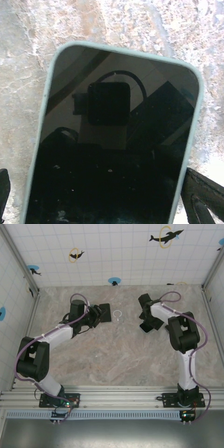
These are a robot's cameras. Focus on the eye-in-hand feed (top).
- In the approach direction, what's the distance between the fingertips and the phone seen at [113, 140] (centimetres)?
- 0.7 centimetres
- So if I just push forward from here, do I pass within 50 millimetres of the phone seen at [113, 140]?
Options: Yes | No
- Yes
